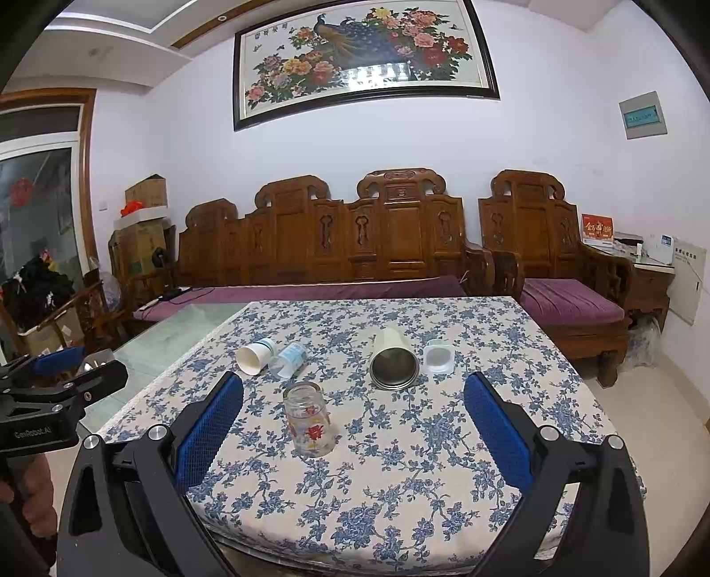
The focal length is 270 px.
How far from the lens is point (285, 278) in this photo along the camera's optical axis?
67.60 inches

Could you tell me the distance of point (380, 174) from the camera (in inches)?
59.12

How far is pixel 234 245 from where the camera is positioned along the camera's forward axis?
70.25 inches

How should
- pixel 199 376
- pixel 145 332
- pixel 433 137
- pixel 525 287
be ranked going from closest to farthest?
pixel 199 376 → pixel 145 332 → pixel 525 287 → pixel 433 137

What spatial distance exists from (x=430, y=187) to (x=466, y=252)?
460mm

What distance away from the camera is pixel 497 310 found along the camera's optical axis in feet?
2.517

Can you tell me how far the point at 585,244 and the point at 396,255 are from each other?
1221 mm

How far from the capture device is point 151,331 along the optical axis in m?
0.850

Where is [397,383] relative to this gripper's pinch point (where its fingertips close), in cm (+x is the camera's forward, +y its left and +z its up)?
(36.6, -8.2, -12.3)

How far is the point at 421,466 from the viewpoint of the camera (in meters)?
0.321

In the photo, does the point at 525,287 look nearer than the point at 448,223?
Yes

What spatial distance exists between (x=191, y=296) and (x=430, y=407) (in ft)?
5.693

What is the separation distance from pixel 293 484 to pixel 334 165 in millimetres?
1658

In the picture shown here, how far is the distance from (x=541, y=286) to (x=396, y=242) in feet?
2.794

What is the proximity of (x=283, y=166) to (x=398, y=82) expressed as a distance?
36.81 inches

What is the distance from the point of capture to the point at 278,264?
1.721m

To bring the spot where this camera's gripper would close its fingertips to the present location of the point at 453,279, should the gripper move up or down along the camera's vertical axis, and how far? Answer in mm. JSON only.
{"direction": "up", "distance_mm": 142}

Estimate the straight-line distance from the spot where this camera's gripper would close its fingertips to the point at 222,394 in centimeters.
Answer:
6.3

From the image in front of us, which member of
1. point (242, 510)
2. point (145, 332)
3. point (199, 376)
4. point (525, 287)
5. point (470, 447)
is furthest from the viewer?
point (525, 287)

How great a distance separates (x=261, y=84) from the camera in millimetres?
1426

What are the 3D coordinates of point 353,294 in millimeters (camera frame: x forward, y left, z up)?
(1389, 0, 24)

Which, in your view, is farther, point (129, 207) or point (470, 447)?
point (129, 207)

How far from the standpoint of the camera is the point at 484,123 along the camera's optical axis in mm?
1271

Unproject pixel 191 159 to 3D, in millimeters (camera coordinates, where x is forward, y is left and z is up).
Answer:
(1722, 1316, 1138)

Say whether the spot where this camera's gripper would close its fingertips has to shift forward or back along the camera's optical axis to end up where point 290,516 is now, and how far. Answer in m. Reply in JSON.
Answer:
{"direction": "forward", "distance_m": 0.126}

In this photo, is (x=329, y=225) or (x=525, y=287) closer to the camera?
(x=525, y=287)

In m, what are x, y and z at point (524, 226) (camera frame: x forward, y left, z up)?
(1.351, -1.014, 0.431)
